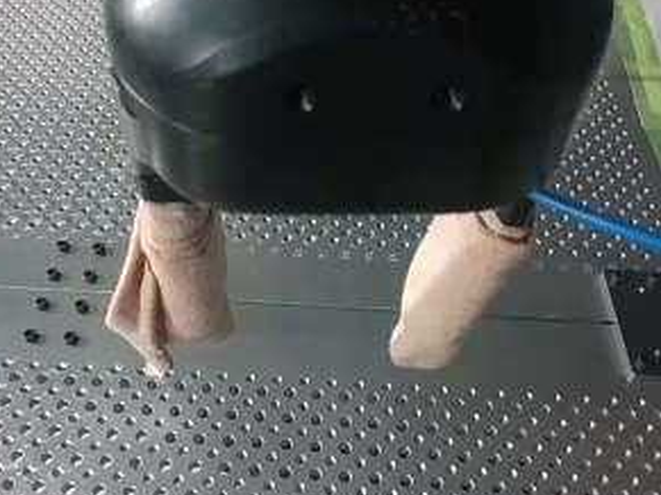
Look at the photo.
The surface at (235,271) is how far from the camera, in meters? 0.576 meters or so.
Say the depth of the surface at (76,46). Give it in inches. Estimated at 30.6 inches.
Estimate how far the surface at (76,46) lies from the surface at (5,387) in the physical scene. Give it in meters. ~0.442 meters
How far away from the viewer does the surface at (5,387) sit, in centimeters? Estimated at 48.9 centimeters.
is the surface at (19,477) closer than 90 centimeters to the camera Yes
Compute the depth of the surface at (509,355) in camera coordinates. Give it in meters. The depth is 0.540 meters.
